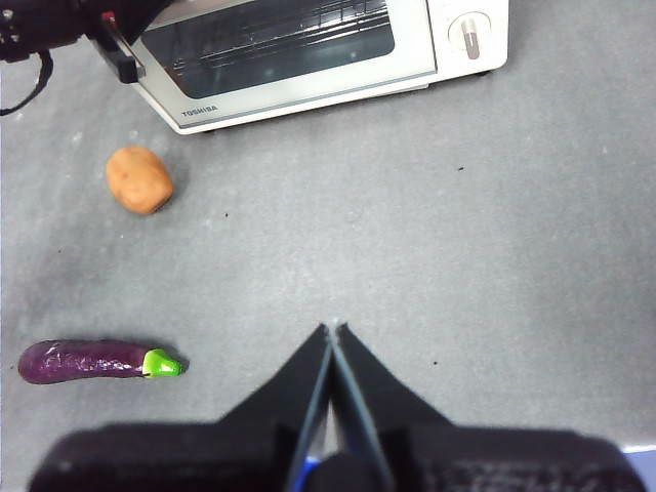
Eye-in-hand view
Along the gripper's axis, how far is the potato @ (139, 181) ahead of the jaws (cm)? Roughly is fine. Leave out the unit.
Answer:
36
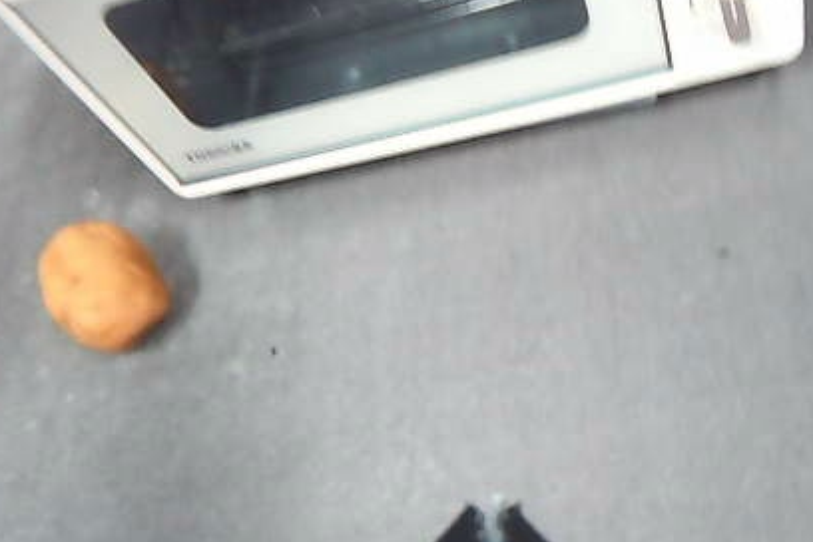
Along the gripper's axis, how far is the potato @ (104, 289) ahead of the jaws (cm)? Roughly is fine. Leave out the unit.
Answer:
35
